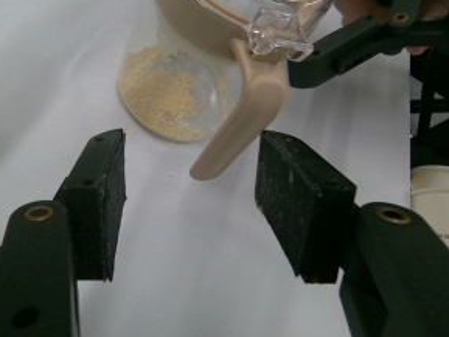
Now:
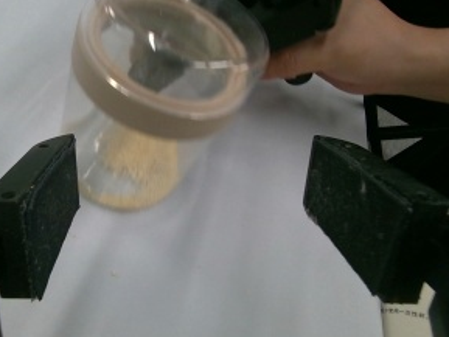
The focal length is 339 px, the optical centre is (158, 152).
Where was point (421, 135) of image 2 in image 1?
out of view
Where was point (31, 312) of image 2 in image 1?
hidden
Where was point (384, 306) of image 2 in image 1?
hidden
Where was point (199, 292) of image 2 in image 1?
[247, 202]
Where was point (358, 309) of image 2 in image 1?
hidden
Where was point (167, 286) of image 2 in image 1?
[218, 193]
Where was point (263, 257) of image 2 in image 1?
hidden
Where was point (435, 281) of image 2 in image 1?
on the gripper
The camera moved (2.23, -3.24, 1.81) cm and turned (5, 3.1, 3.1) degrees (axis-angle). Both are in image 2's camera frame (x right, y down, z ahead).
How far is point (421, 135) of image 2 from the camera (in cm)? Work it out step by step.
In image 1: out of view, so can't triangulate
Depth ≈ 115.9 cm
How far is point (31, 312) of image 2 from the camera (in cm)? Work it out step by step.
In image 1: hidden, so can't triangulate
Depth ≈ 15.6 cm
